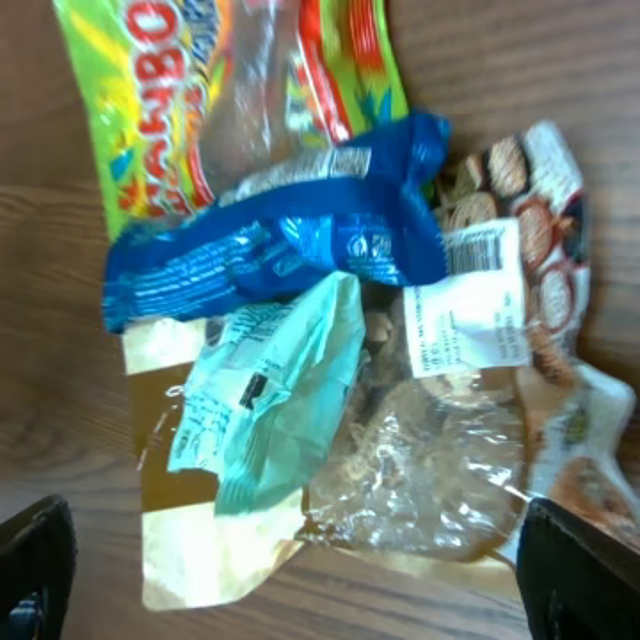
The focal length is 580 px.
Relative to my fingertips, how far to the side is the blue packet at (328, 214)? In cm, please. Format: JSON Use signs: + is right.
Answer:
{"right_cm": 1.0}
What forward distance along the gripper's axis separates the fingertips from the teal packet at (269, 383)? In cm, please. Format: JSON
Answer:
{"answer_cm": 7.7}
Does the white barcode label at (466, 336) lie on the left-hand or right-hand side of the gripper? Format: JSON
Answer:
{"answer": "right"}
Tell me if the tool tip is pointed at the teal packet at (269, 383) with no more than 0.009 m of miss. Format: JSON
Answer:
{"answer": false}
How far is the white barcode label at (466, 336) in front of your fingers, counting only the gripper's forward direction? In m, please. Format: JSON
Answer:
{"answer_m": 0.096}
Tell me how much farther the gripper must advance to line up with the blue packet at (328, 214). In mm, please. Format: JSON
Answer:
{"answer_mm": 105}
